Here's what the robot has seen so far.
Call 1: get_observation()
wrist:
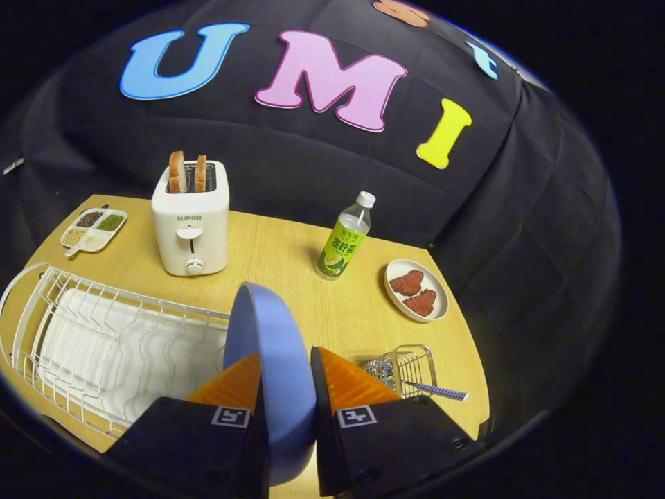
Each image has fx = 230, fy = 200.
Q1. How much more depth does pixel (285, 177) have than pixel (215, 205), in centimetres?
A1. The gap is 28.9cm.

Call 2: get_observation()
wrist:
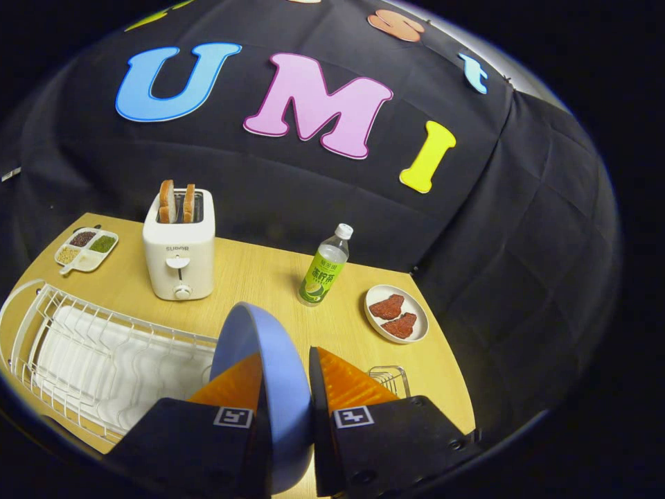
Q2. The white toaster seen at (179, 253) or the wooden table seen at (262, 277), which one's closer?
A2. Should be the white toaster.

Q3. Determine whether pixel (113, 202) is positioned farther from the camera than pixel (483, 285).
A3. no

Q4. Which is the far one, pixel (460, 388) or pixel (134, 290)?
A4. Pixel (460, 388) is farther.

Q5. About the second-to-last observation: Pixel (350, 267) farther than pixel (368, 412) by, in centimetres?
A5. The gap is 47.4cm.

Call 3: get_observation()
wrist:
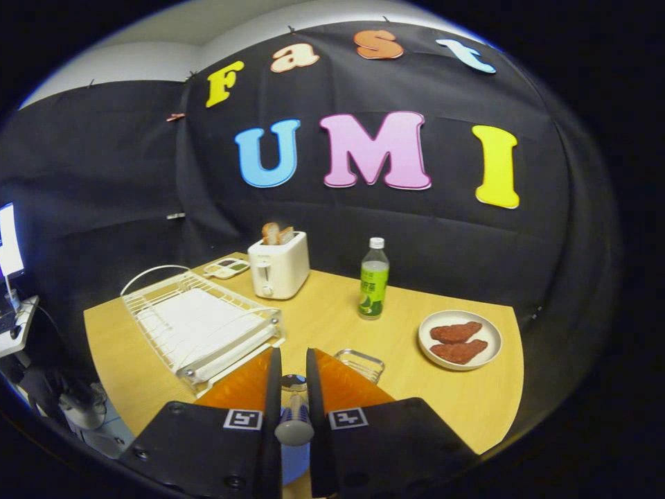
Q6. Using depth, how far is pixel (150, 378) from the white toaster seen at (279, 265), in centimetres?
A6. It comes to 43.8cm.

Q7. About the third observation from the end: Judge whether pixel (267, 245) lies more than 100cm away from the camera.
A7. no

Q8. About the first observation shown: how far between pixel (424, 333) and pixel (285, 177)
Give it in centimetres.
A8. The distance is about 56.5cm.

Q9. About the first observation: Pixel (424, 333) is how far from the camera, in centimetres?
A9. About 45.0cm from the camera.

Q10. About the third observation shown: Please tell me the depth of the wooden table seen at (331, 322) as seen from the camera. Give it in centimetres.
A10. Its depth is about 50.5cm.

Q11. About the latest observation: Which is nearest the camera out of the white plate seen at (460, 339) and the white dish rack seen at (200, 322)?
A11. The white plate, by the look of it.

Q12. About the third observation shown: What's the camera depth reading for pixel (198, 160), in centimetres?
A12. Looks like 95.2cm.

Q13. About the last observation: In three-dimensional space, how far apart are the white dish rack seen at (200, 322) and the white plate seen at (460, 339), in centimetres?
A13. approx 60.3cm

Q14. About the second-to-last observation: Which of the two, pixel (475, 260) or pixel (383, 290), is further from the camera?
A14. My answer is pixel (475, 260).

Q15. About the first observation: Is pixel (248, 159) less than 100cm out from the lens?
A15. yes

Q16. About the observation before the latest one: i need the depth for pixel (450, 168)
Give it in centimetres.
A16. 71.8cm from the camera.

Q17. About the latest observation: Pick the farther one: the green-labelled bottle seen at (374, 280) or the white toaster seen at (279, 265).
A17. The white toaster, it's more distant.

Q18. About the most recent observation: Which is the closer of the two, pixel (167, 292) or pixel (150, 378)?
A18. Pixel (150, 378) is in front.

